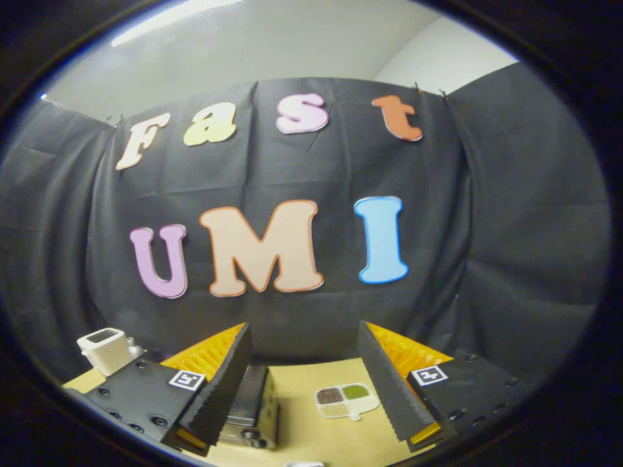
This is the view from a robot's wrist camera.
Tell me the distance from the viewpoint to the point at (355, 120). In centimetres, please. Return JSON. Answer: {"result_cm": 68.3}
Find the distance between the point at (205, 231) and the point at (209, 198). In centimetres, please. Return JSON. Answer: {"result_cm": 12.5}
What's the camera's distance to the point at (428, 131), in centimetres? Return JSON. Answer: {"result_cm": 70.3}
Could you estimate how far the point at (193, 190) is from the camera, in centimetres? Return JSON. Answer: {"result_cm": 63.0}
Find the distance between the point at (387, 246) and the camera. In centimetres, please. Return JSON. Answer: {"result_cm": 65.3}
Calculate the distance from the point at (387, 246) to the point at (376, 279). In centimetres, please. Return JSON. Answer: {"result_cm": 12.7}
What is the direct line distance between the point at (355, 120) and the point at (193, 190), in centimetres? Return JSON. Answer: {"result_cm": 65.1}
